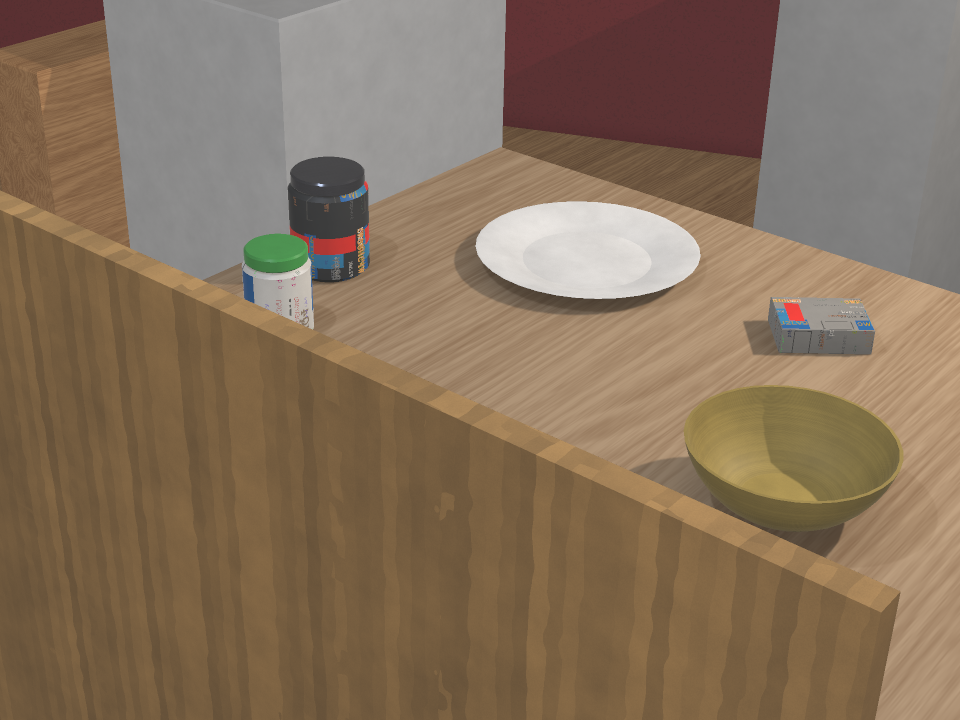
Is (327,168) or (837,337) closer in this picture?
(837,337)

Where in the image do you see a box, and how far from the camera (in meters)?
(820, 325), 1.513 meters

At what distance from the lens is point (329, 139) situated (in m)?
2.50

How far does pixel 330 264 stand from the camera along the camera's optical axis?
63.87 inches

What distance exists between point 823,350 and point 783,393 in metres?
0.20

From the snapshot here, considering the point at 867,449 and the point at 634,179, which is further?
the point at 634,179

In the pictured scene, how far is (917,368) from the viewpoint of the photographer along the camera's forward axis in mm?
1498

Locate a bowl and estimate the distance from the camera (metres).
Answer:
(791, 455), 1.333 metres

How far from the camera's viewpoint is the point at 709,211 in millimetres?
3695

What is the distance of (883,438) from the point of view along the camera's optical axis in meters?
1.28

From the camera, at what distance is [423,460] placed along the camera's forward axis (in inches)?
33.38

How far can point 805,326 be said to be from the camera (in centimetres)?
151.1

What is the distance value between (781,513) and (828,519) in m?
0.04

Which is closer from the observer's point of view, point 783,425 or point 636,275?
point 783,425

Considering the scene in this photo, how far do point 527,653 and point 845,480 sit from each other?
1.759 feet

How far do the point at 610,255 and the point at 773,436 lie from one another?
16.70 inches

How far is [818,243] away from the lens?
2.84 meters

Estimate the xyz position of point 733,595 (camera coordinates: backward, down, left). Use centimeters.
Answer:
(-73.3, 11.6, -12.5)

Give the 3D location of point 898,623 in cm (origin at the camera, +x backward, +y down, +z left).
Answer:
(-115.3, 20.4, -32.4)
